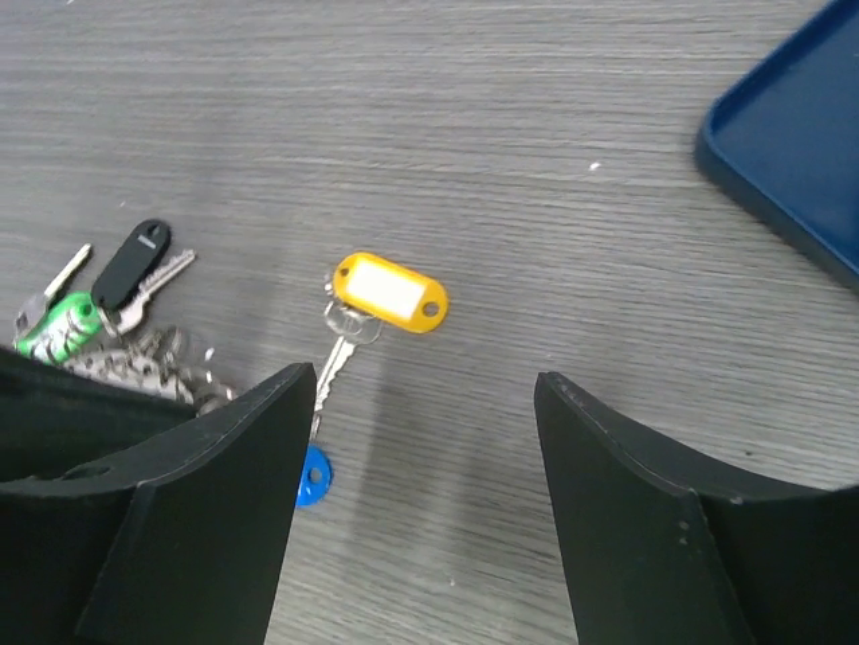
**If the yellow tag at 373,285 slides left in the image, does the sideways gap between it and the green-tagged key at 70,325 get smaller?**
yes

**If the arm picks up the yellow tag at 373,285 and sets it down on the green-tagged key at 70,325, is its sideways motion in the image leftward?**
yes

